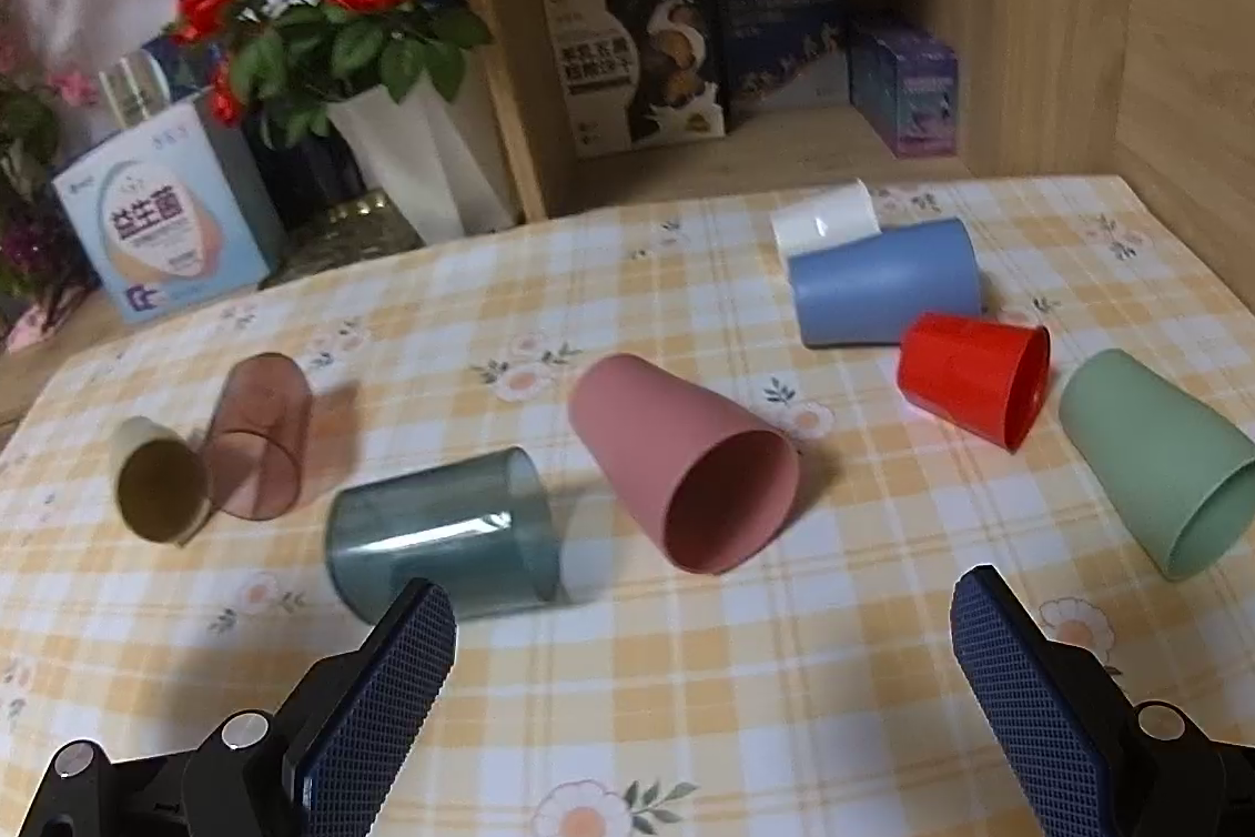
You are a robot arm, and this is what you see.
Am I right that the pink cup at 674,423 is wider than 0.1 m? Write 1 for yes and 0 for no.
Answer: 0
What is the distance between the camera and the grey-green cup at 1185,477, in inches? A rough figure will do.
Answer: Roughly 9 in from the viewpoint.
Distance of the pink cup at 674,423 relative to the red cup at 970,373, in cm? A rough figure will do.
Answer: roughly 14 cm
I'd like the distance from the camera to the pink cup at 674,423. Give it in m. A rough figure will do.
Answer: About 0.28 m from the camera.
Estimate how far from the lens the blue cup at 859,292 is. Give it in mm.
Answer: Looks like 367 mm.
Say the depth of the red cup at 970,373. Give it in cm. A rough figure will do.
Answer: The depth is 31 cm.
